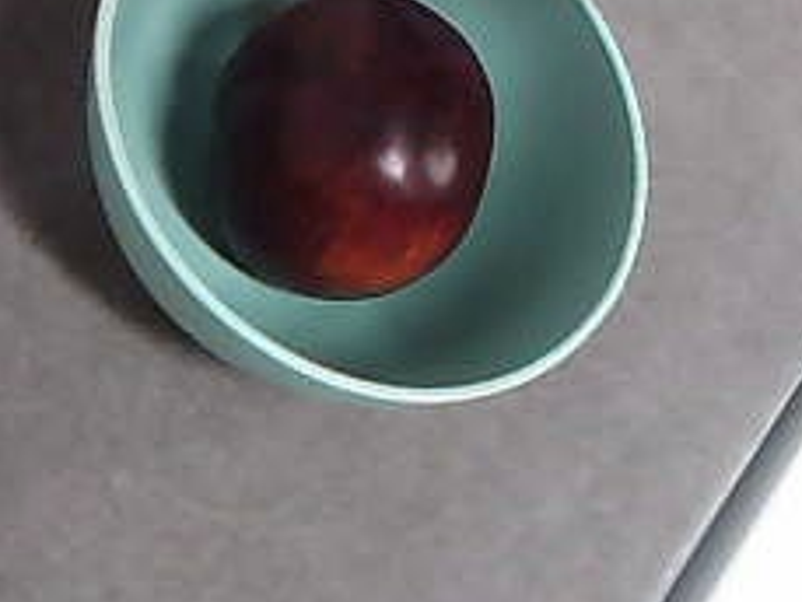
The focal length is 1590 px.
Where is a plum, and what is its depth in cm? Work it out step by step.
Position in the image: (355, 103)
Edges: (222, 143), (492, 143)
Size in the image = 492 − 222 = 270 px
True size ≈ 5.5 cm
Distance = focal length × true size ÷ size in the image = 1590 × 5.5 ÷ 270 = 32.4 cm
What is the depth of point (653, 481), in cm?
39.5
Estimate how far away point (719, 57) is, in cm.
44.3
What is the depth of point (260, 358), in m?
0.302
